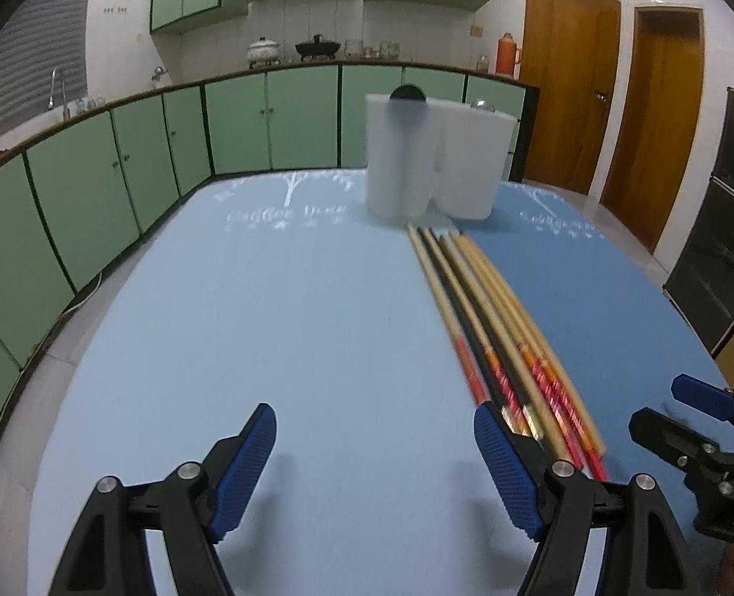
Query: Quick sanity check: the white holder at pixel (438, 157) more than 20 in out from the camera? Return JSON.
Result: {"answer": false}
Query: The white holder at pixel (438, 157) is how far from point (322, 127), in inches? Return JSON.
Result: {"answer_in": 70}
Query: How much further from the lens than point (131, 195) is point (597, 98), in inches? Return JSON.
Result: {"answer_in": 20}
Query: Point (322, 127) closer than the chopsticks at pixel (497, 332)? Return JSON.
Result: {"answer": false}
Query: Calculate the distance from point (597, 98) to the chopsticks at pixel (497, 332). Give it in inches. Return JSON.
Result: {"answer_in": 114}
